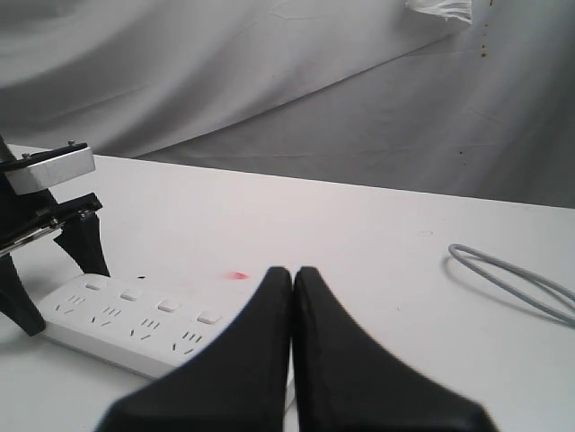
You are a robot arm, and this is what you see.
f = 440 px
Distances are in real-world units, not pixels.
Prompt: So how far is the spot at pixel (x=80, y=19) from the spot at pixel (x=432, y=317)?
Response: roughly 1.20 meters

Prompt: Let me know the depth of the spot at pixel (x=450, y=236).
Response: The depth is 0.55 meters.

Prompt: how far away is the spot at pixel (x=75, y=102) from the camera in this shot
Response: About 1.30 meters from the camera.

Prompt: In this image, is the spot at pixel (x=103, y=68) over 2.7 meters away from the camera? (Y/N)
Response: N

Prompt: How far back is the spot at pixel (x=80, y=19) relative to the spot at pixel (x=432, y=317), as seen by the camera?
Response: It's 0.78 meters farther away.

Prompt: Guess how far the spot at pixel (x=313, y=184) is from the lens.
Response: About 0.70 meters.

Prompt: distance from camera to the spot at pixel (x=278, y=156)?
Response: 1.24 meters or so.

